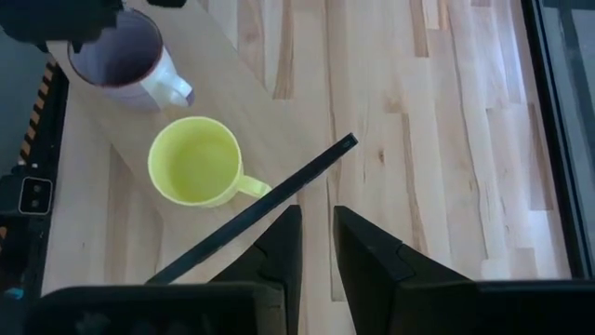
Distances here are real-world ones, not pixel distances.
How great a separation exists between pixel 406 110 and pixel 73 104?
48.2 cm

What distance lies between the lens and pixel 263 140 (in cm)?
39.0

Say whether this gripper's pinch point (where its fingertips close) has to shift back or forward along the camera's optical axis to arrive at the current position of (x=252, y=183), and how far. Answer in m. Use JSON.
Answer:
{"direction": "forward", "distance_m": 0.192}

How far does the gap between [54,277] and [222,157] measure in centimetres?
26.3

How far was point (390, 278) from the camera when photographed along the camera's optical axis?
0.208 ft

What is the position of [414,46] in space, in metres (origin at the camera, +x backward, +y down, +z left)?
(-0.489, -0.194, -0.189)

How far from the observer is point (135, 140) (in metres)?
0.377

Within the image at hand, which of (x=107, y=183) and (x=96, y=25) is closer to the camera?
(x=96, y=25)

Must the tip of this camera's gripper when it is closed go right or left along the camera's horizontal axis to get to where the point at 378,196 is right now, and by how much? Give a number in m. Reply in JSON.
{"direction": "right", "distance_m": 0.107}

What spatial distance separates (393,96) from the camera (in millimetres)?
469

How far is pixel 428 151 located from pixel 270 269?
1.465ft

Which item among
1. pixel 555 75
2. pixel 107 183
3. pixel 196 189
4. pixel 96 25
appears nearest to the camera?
pixel 96 25

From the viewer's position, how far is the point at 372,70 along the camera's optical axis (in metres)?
0.473

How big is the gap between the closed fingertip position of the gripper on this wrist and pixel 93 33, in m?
0.192

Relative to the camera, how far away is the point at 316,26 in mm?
479

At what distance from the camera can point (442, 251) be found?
43.0cm

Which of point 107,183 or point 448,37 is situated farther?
point 448,37

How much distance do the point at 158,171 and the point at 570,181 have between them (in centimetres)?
56.9

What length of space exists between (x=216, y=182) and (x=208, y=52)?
0.587ft

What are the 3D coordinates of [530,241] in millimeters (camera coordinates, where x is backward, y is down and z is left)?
(-445, 111, -346)

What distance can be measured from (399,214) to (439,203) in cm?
6.4

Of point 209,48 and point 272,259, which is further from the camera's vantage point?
point 209,48

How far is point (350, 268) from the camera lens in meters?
0.090

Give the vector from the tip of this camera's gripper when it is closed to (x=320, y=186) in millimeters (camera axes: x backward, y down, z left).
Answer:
(-322, 10, -22)

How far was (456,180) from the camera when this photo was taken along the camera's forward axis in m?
0.453

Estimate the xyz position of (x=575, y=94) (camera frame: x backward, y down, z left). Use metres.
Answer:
(-0.489, -0.117, -0.453)

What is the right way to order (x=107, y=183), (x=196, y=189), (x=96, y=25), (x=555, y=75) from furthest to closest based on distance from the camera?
(x=555, y=75) > (x=107, y=183) > (x=196, y=189) > (x=96, y=25)
